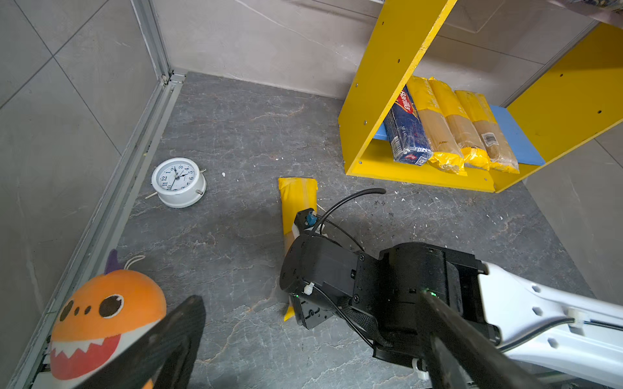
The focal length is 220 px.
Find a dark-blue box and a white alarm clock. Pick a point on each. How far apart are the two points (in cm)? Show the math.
Dark-blue box: at (412, 150), depth ≈ 40.5 cm
White alarm clock: at (178, 181), depth ≈ 41.7 cm
Gap in the image plane ≈ 44.5 cm
Depth gap = 41.7 − 40.5 = 1.2 cm
Straight-line distance = √(gap in the image plane² + depth gap²) = √(44.5² + 1.2²) = 44.5 cm
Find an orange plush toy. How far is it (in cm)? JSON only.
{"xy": [117, 305], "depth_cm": 25.9}
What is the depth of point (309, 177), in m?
0.54
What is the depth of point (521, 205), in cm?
68.2
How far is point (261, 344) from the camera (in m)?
0.35
